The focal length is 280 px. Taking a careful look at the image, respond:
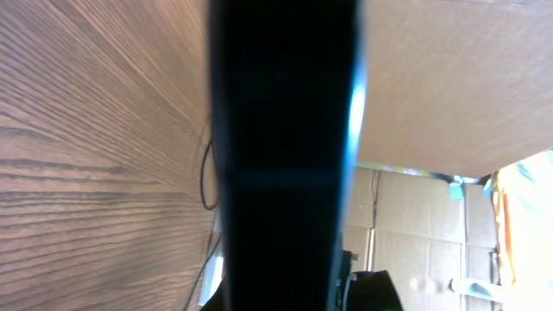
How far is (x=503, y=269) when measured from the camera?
90.0 centimetres

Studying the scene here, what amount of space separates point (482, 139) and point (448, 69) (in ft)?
1.037

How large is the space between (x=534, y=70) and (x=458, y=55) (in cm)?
12.0

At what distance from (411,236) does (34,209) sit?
3.334ft

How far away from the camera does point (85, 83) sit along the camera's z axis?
219 mm

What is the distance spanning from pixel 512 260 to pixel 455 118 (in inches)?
25.20

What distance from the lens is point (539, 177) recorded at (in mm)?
974

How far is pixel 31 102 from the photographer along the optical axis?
178 mm

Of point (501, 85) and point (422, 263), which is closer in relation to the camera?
point (501, 85)

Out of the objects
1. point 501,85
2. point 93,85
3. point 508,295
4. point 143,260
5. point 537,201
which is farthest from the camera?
point 537,201

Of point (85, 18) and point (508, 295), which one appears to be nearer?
point (85, 18)

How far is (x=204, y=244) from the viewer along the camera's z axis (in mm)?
561

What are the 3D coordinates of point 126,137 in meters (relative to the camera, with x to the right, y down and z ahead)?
(-0.149, -0.018, 0.276)

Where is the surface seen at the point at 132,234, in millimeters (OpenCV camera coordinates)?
(-160, 87, 309)

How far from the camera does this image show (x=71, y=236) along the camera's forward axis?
0.737 ft

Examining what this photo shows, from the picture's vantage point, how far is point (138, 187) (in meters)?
0.310

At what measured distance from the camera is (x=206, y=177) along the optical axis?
0.520m

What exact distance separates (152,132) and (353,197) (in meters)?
0.820

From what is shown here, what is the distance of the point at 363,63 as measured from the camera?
49.0 cm

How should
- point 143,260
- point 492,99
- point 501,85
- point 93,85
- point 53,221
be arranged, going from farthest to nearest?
1. point 492,99
2. point 501,85
3. point 143,260
4. point 93,85
5. point 53,221

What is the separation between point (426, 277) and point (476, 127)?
0.551m

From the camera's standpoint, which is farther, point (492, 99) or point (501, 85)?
point (492, 99)

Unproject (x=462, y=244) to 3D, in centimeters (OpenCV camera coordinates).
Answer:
(62.3, 29.9, 93.4)
